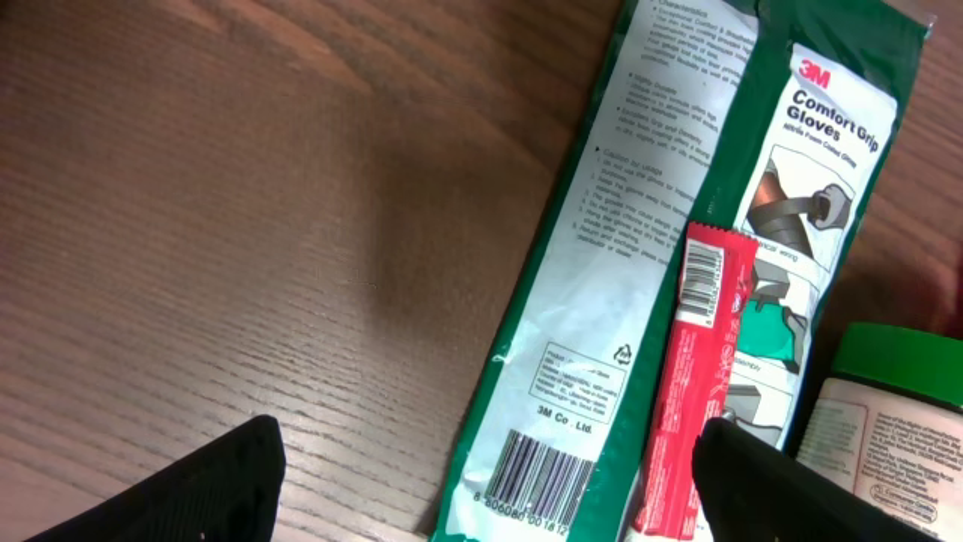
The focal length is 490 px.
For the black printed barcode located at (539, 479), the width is 3.6 centimeters.
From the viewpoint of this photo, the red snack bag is 19.6 centimeters away.
